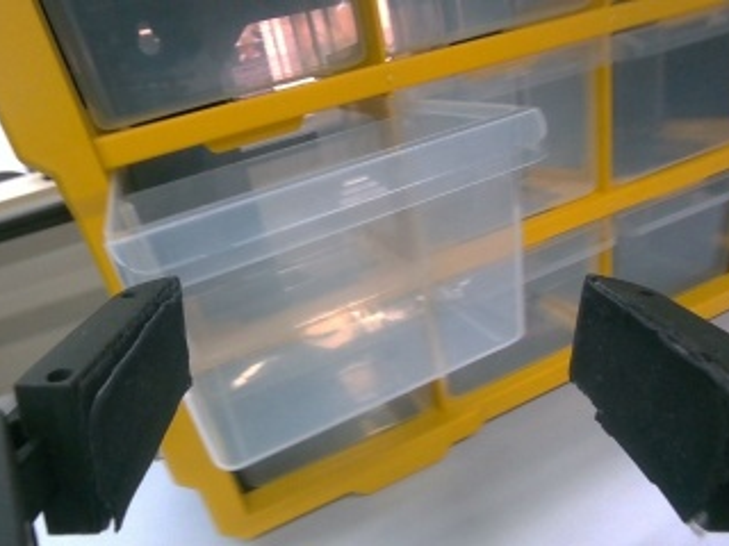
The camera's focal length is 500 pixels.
Q: Figure out whether point (682, 255) or point (527, 244) is nearer the camera.
A: point (527, 244)
Q: Which is nearest the camera out of point (85, 71) and point (167, 385)?
A: point (167, 385)
Q: Now determine: point (71, 497) or point (721, 92), which is farther from the camera?
A: point (721, 92)
Q: How far from the camera would you say point (695, 497) is, in centimetres?
A: 7.2
Q: How much is the distance from point (167, 385) to point (71, 497), in centimetres?
A: 2.4
